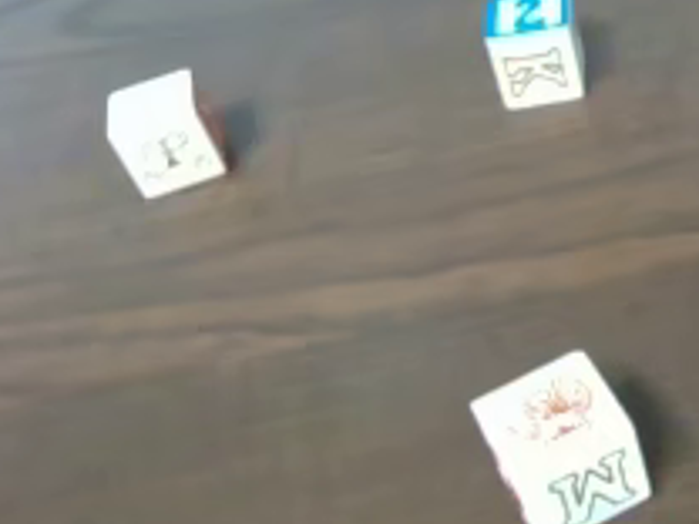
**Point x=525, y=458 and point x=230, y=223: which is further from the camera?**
Point x=230, y=223

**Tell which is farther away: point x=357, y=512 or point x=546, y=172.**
Point x=546, y=172

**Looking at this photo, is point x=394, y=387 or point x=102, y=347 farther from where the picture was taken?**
Point x=102, y=347

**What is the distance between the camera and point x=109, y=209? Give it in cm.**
Approximately 42.3 cm

